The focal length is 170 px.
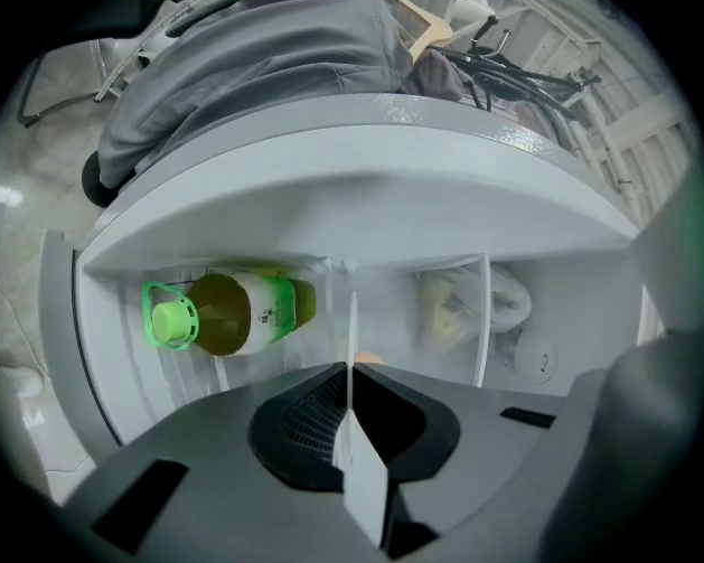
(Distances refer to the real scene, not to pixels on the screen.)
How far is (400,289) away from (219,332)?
425mm

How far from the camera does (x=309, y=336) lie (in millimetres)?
450

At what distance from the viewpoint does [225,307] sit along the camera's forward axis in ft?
0.428

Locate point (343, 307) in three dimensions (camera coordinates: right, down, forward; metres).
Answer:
(-0.025, 0.071, 0.462)

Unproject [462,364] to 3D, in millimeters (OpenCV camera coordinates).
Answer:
(348, 261, 446)

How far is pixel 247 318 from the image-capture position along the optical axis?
0.458 ft

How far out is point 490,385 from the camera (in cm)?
36.0

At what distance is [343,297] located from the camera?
461mm

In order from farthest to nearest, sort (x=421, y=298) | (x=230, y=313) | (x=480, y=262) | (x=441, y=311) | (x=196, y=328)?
1. (x=421, y=298)
2. (x=441, y=311)
3. (x=480, y=262)
4. (x=230, y=313)
5. (x=196, y=328)

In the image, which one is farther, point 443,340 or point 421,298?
point 421,298

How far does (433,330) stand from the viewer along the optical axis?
0.373 m

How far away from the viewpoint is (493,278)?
0.273 meters

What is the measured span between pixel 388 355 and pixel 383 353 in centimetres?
1.9

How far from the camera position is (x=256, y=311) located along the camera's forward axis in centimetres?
14.9

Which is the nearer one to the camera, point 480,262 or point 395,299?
point 480,262

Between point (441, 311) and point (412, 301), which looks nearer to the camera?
point (441, 311)

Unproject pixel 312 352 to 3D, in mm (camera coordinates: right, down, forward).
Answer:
(-110, 199, 448)

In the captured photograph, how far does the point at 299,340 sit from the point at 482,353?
41.6cm

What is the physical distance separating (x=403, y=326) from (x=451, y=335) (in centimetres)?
14.3

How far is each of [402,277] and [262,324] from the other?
15.34 inches

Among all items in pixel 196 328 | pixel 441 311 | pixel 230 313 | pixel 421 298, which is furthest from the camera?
pixel 421 298

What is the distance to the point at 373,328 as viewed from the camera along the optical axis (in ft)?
1.549

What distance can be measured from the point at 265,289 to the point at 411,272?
0.391 metres
